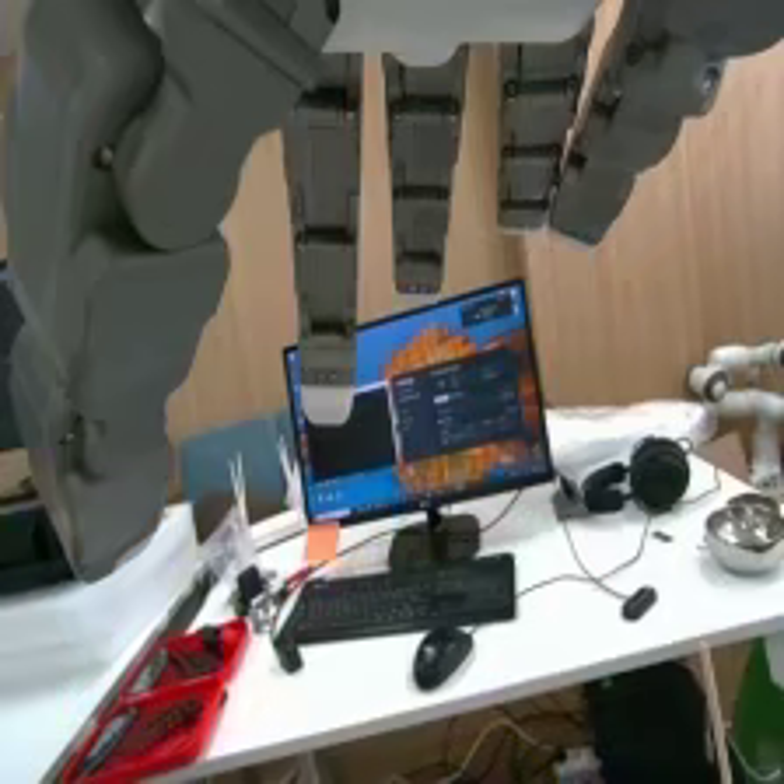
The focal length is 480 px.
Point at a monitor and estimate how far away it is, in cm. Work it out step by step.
Pixel: (446, 400)
Edge pixels: (297, 428), (539, 390)
Span in the image = sqrt((539 - 297)^2 + (428 - 390)^2) = 245 px
Actual span: about 53.1 cm
Depth = focal length * actual span / span in the image = 480 * 53.1 / 245 = 104.0 cm
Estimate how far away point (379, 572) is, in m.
0.997
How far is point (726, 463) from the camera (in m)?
1.944
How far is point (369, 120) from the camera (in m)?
2.620
